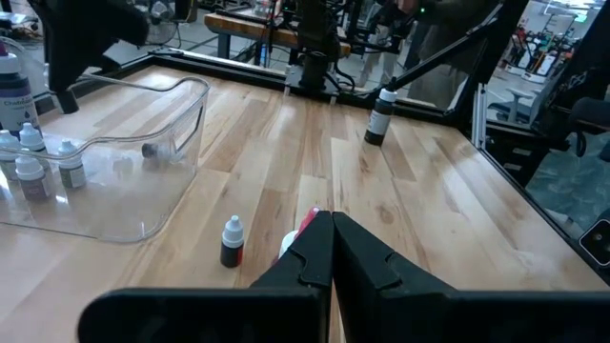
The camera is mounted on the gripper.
**Question:** Operator question: is the purple-capped bottle to the gripper's left in this view?
**Answer:** Yes.

**Question:** How far forward, along the gripper's axis, is the white bottle cap at (233, 227) from the tips of the jaws? No need to be exact. Tell me briefly.
**Answer:** Estimated 13 cm.

**Question:** Would the purple-capped bottle remain out ahead of the end effector after it moves 10 cm forward?
**Answer:** Yes.

**Question:** In the hand cam, gripper up or down to aim squarely at the purple-capped bottle? Tell me briefly.
**Answer:** Up, as the camera sees it.

**Question:** Estimate the left/right move needed to align the gripper with the white bottle cap at (233, 227). No need to be exact. Tell me briefly.
**Answer:** Something like 7 cm left.

